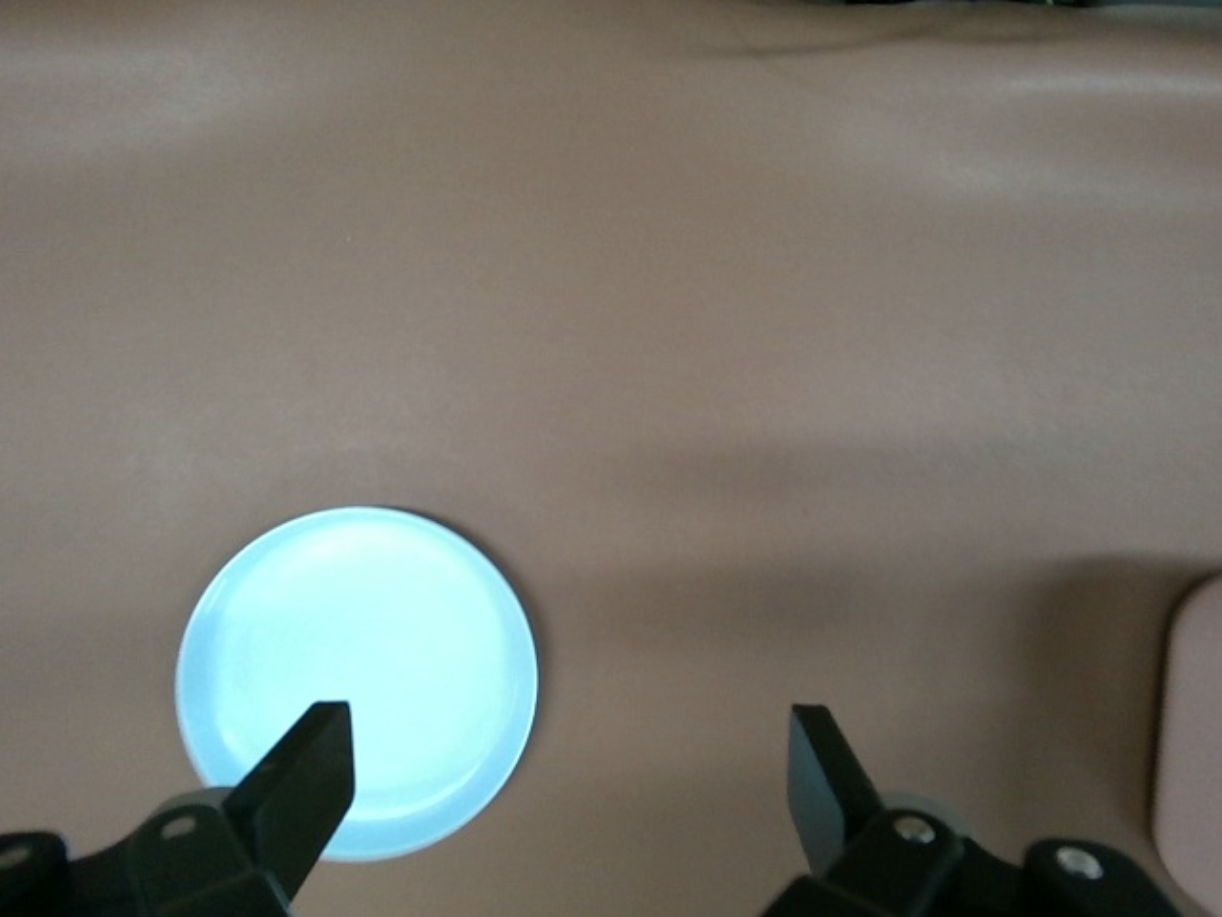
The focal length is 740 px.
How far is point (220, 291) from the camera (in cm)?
39.6
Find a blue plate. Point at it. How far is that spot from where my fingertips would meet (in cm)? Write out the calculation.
Where the fingertips would meet: pixel (570, 746), depth ≈ 16.4 cm
Blue plate: pixel (363, 606), depth ≈ 39.8 cm
Ahead = object depth - fingertip depth = 39.8 - 16.4 = 23.4 cm
Right of the fingertips ≈ -12.6 cm
Down from the fingertips ≈ 1.3 cm
Total distance = sqrt(ahead^2 + right^2 + down^2) = sqrt(23.4^2 + (-12.6)^2 + 1.3^2) = 26.6 cm
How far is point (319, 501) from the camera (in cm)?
40.2
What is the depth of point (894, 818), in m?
0.11
